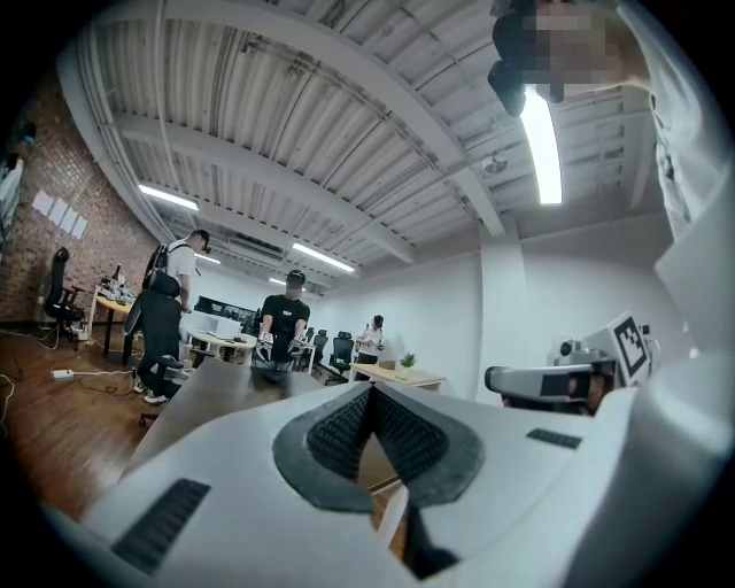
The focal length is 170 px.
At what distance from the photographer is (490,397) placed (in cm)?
153.9

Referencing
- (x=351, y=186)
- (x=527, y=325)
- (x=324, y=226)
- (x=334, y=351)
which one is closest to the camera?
(x=527, y=325)

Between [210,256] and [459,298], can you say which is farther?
[210,256]

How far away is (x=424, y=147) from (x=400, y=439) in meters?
2.122

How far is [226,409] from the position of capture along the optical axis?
0.464 metres

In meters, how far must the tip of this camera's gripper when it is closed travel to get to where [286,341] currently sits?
1.546

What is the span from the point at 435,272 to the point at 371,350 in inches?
69.93

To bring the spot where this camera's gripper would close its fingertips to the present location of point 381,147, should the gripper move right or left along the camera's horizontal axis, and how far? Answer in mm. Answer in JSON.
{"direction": "right", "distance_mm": 122}

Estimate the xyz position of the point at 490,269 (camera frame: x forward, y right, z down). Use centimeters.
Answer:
(193.7, 154.6, -32.2)

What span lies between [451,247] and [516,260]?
1.076 metres

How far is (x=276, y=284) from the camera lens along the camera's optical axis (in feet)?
17.463

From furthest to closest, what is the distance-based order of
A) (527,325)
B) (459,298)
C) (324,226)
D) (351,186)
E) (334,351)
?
(334,351) → (324,226) → (459,298) → (351,186) → (527,325)

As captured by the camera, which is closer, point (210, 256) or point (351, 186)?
point (351, 186)

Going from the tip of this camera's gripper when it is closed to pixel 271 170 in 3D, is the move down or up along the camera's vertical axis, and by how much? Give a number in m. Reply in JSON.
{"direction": "up", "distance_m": 1.570}

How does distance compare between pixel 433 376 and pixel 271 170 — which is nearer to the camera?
pixel 271 170

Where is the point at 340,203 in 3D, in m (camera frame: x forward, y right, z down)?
(2.250, -0.406, -1.274)

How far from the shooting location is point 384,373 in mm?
2022

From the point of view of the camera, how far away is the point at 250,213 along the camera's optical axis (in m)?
2.777

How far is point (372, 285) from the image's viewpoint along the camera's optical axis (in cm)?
397.7

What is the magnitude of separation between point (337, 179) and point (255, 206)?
1717 millimetres

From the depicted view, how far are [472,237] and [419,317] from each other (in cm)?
154.9

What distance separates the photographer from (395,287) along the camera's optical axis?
3.430m

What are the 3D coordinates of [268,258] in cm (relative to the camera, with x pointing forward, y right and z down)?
(392.7, -252.7, -89.0)

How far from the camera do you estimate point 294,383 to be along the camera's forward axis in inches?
40.43

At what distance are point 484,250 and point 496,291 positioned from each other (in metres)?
0.590

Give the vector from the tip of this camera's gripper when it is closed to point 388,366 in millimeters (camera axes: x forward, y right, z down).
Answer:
(2318, 274, 1012)

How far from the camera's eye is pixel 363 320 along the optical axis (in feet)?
12.820
